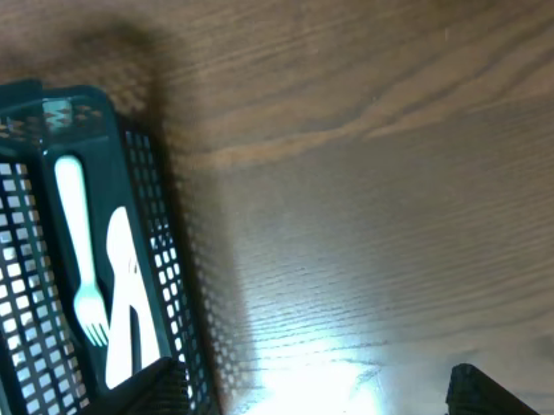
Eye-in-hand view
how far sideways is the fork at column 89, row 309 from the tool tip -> That's 18.4 cm left.
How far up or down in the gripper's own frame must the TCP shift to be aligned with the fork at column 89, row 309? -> It's 12.7 cm down.
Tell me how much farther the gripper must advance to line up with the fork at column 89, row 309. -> The fork at column 89, row 309 is 21.9 cm ahead.
